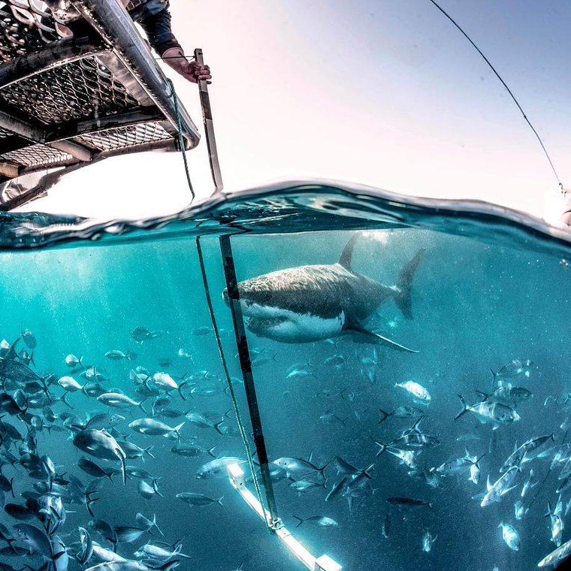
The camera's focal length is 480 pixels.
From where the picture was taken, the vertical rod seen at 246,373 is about 8.8 feet away.
